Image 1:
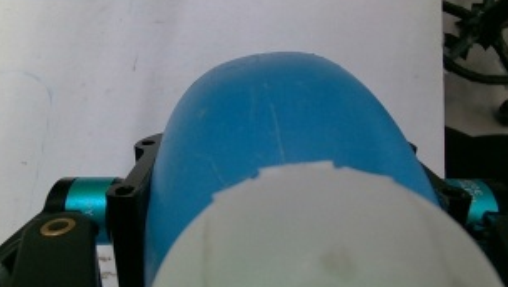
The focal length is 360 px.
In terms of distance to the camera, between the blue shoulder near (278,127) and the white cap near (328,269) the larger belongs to the blue shoulder.
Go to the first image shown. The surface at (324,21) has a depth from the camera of 294 mm.
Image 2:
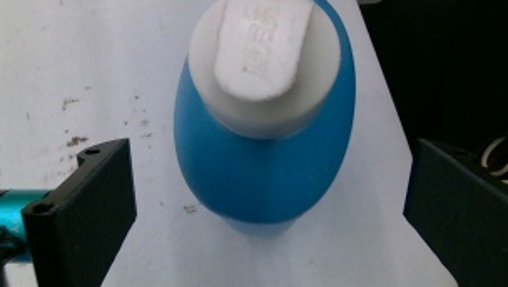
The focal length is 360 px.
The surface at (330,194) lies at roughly 263 mm from the camera.
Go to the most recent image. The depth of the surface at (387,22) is 413 mm.
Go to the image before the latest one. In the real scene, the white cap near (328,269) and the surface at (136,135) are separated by 244 mm, point to point.
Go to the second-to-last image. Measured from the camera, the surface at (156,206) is 88 mm away.
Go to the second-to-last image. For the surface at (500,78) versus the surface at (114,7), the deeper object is the surface at (500,78).
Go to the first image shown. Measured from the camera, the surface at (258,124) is 87 mm away.
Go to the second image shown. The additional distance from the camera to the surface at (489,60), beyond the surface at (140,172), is 103 mm.
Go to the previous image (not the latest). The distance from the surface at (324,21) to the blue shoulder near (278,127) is 234 mm.
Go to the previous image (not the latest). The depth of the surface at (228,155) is 82 mm.
